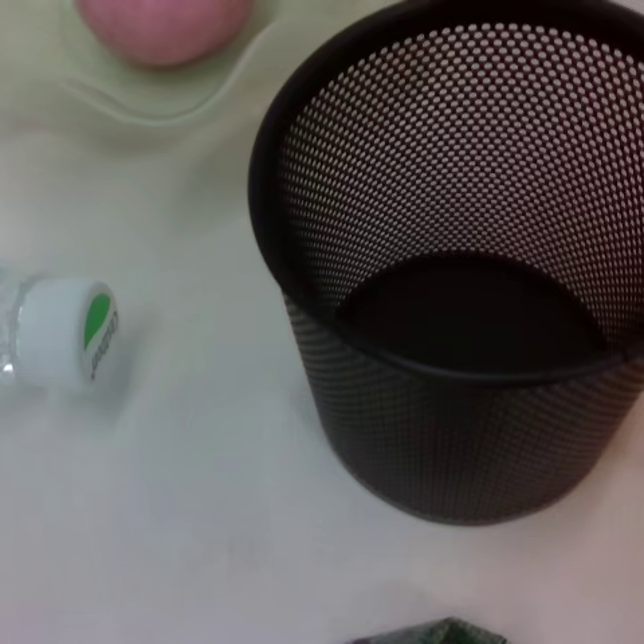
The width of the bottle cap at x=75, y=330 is 27mm.
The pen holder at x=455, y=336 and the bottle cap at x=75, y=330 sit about 108mm from each other.
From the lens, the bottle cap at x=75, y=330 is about 219mm away.
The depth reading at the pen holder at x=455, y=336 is 235mm.
